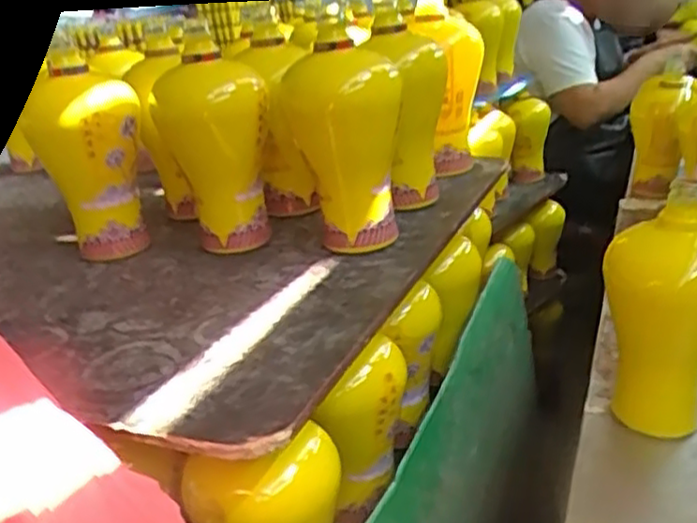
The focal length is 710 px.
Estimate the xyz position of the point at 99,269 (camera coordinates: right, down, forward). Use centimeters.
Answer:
(-23.3, 0.7, 66.3)

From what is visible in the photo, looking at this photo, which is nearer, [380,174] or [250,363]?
[250,363]

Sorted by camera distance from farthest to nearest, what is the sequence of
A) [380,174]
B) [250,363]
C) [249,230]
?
[249,230] > [380,174] > [250,363]

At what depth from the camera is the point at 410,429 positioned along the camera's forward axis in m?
0.703

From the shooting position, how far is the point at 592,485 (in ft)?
1.787

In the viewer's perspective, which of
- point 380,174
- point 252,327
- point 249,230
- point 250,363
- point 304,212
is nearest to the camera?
point 250,363

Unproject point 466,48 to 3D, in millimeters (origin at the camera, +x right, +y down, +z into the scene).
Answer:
(106, -192, 639)

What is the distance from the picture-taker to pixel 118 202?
25.10 inches

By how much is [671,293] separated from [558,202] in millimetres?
791

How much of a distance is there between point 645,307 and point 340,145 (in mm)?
268

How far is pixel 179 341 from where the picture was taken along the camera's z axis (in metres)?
0.501

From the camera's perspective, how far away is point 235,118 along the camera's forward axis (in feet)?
1.963

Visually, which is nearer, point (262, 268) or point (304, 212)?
point (262, 268)

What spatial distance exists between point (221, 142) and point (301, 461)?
279mm

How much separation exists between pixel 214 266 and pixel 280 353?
178 mm

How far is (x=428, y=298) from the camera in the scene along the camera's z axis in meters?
0.664

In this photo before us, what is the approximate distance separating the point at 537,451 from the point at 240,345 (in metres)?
0.516

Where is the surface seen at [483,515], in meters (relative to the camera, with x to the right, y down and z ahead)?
(0.134, 0.252, 0.702)

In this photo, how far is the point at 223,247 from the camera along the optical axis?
646mm

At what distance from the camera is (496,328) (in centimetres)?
80.7

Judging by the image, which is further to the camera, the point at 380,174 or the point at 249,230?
the point at 249,230

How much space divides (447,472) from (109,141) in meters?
0.420

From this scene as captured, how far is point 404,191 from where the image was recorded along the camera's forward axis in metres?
0.681
